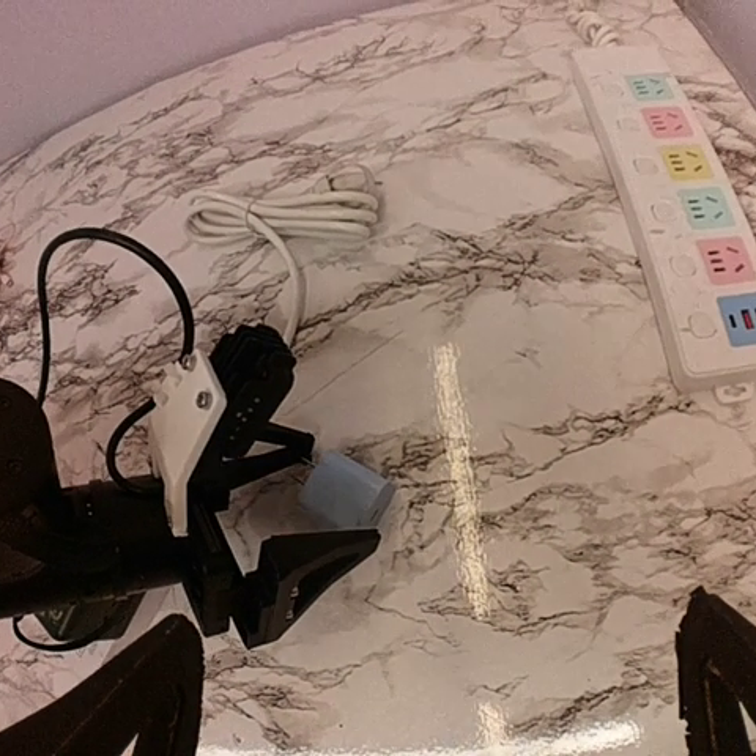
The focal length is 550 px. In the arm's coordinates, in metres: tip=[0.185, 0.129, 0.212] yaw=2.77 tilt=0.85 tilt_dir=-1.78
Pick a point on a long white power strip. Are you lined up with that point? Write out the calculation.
Long white power strip: pixel (725, 331)
Where the gripper would land if lowered straight down: (497, 604)
Error right in the picture: about 0.146 m
Error up in the picture: about 0.141 m
Picture right, in the arm's axes = (cos(yaw), sin(yaw)) = (cos(2.77), sin(2.77)) = (-0.932, 0.363)
Picture up, in the arm's axes = (-sin(yaw), cos(yaw)) = (-0.363, -0.932)
Move = error right * picture right + error up * picture up = 0.146 * (-0.932, 0.363) + 0.141 * (-0.363, -0.932) = (-0.187, -0.078) m
Target = tip + move = (0.185, 0.129) + (-0.187, -0.078) = (-0.002, 0.051) m
Length of the move = sqrt((-0.187)^2 + (-0.078)^2) = 0.203 m
Lined up (within 0.02 m)? 0.203 >= 0.02, so no
